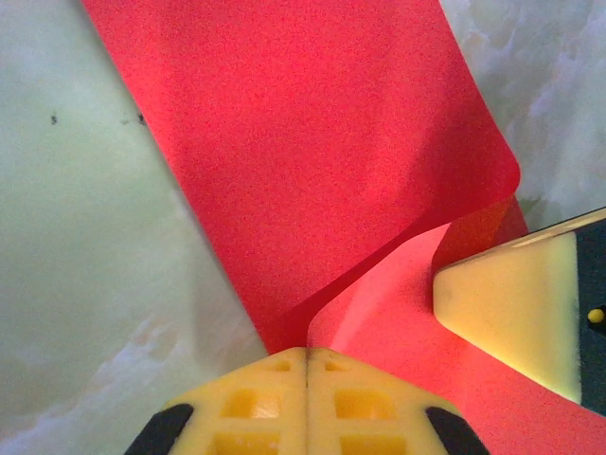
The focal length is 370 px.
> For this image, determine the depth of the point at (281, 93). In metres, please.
0.096 m.
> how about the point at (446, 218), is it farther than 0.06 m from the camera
Yes
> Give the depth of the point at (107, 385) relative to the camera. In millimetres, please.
Around 79 mm.
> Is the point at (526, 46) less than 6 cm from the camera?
No
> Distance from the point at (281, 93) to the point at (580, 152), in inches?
The distance is about 4.8 in.
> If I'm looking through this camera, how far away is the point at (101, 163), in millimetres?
It's about 80 mm away.
